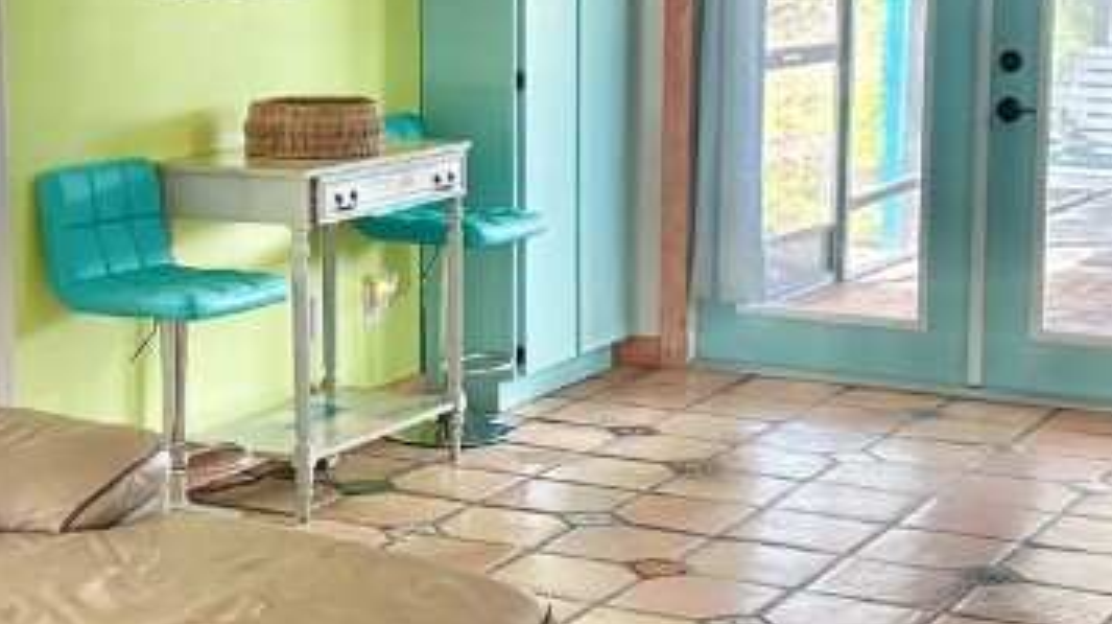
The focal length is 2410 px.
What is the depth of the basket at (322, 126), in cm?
611.6
